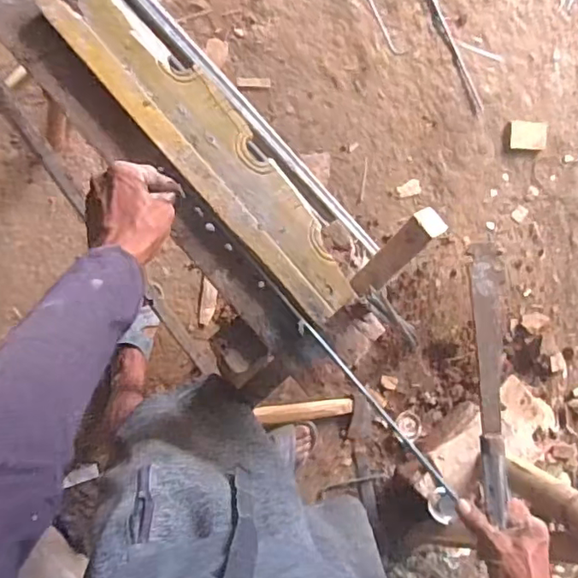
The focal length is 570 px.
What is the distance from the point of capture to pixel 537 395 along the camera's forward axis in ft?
4.78

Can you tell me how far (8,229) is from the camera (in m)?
1.38

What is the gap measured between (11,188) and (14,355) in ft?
3.92

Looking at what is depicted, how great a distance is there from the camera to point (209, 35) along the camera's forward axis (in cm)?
144.2

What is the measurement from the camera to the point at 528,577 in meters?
0.54

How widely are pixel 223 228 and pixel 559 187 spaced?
1.18 meters

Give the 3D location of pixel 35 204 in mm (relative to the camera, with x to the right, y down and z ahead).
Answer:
(-606, -202, 1410)

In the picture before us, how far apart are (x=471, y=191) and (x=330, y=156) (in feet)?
1.24

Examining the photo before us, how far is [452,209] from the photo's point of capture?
142.8 centimetres

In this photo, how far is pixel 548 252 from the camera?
1.47 metres

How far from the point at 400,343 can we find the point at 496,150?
1.846ft

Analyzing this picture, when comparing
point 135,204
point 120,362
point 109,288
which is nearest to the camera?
point 109,288

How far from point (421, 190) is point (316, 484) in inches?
31.22

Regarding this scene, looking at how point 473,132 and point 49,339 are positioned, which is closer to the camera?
point 49,339

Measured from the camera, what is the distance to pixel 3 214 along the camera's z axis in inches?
54.89

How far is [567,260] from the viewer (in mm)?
1484

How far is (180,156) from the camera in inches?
24.27

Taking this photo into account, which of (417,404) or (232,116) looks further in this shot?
(417,404)

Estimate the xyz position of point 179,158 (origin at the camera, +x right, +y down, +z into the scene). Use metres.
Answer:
(-0.115, -0.139, 0.616)

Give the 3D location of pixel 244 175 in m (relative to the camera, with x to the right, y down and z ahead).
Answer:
(-0.048, -0.124, 0.627)

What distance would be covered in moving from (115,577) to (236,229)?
1.140ft

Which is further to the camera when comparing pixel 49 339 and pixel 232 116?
pixel 232 116

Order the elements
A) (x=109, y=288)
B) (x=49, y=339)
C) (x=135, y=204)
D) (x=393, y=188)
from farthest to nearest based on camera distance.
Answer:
(x=393, y=188) → (x=135, y=204) → (x=109, y=288) → (x=49, y=339)
